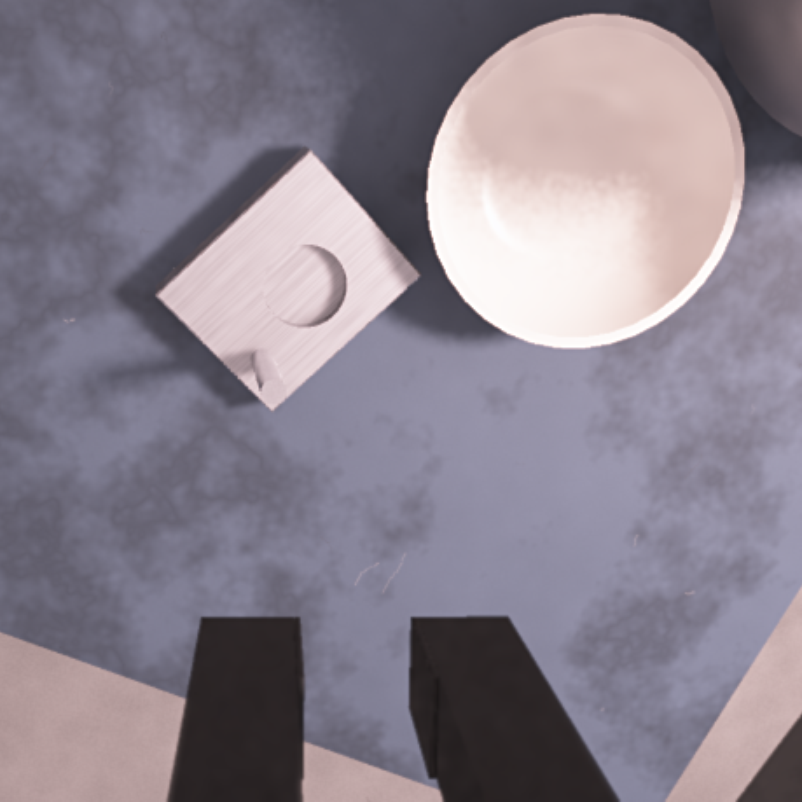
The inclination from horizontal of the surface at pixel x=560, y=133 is 0 deg.
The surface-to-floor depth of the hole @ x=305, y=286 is 0.4 centimetres.
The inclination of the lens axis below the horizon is 69 deg.
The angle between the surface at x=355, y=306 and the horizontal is 0 deg.
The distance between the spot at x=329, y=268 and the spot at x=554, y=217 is 7.1 centimetres.
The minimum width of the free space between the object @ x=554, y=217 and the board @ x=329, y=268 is 1.1 centimetres.
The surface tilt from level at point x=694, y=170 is 53 deg.
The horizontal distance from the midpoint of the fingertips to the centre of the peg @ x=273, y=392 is 1.8 centimetres.
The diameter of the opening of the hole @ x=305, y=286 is 2.5 centimetres.
